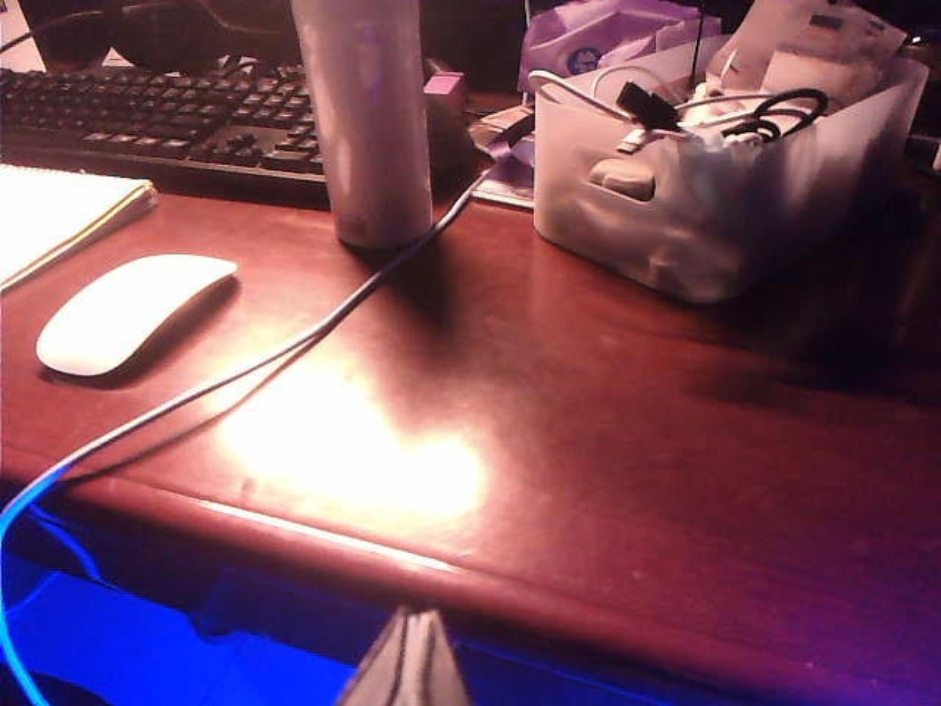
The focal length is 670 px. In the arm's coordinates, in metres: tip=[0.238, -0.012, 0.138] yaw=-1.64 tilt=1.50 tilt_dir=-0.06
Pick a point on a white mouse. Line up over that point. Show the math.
White mouse: at (130, 309)
Where the gripper would land: below the image
Offset right in the image ≈ -0.186 m
Offset up in the image ≈ 0.251 m
Image right, in the arm's axes = (cos(yaw), sin(yaw)) = (cos(-1.64), sin(-1.64)) = (-0.069, -0.998)
Image up, in the arm's axes = (-sin(yaw), cos(yaw)) = (0.998, -0.069)
Move = offset right × image right + offset up × image up = -0.186 × (-0.069, -0.998) + 0.251 × (0.998, -0.069) = (0.263, 0.168) m
Goal = tip + move = (0.238, -0.012) + (0.263, 0.168) = (0.501, 0.156) m
Distance to move = √(0.263² + 0.168²) = 0.312 m
Lined up before the move (within 0.02 m)? 0.312 ≥ 0.02, so no
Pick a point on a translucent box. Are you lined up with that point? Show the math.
Translucent box: at (706, 221)
Where the gripper would land: below the image
Offset right in the image ≈ 0.116 m
Offset up in the image ≈ 0.263 m
Image right, in the arm's axes = (cos(yaw), sin(yaw)) = (cos(-1.64), sin(-1.64)) = (-0.069, -0.998)
Image up, in the arm's axes = (-sin(yaw), cos(yaw)) = (0.998, -0.069)
Move = offset right × image right + offset up × image up = 0.116 × (-0.069, -0.998) + 0.263 × (0.998, -0.069) = (0.254, -0.134) m
Goal = tip + move = (0.238, -0.012) + (0.254, -0.134) = (0.492, -0.146) m
Distance to move = √(0.254² + (-0.134)²) = 0.287 m
Lined up (within 0.02 m)? 0.287 ≥ 0.02, so no
